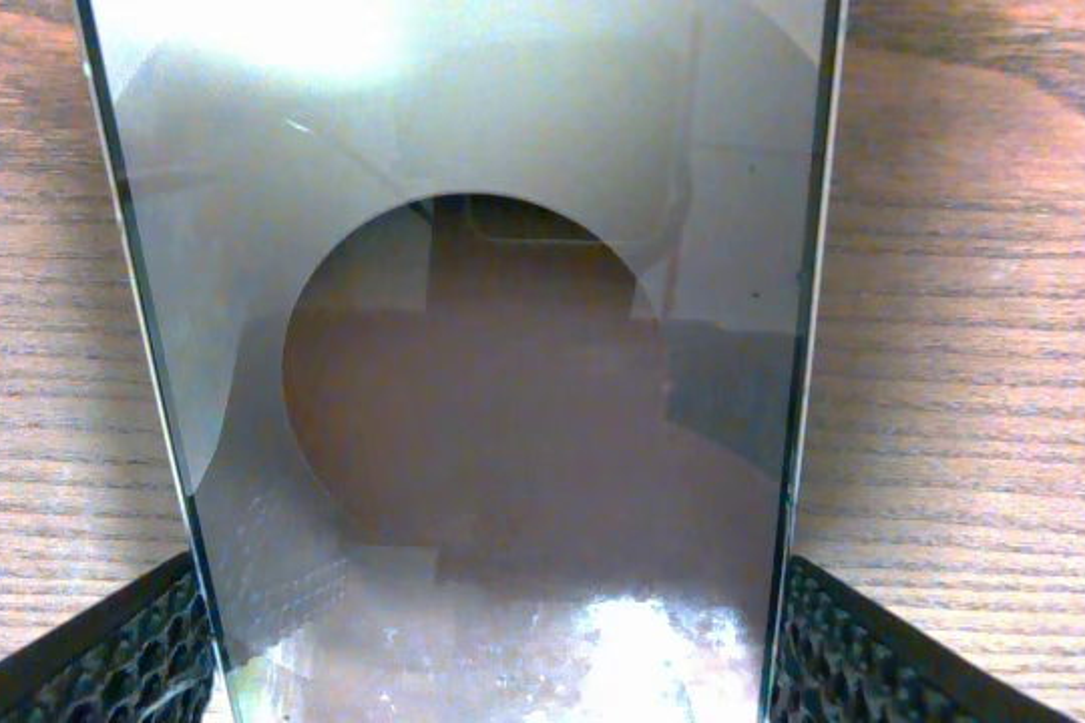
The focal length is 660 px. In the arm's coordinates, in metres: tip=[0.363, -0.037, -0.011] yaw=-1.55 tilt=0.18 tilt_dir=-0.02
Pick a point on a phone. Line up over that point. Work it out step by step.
Phone: at (471, 201)
Going straight down, the gripper lands at: (488, 592)
Error right in the picture ≈ -0.002 m
Error up in the picture ≈ 0.056 m
Picture right, in the arm's axes = (cos(yaw), sin(yaw)) = (cos(-1.55), sin(-1.55)) = (0.021, -1.000)
Picture up, in the arm's axes = (-sin(yaw), cos(yaw)) = (1.000, 0.021)
Move = error right × picture right + error up × picture up = -0.002 × (0.021, -1.000) + 0.056 × (1.000, 0.021) = (0.056, 0.003) m
Goal = tip + move = (0.363, -0.037) + (0.056, 0.003) = (0.419, -0.034) m
Length of the move = √(0.056² + 0.003²) = 0.056 m
Lined up to begin with (within 0.02 m)? 0.056 ≥ 0.02, so no
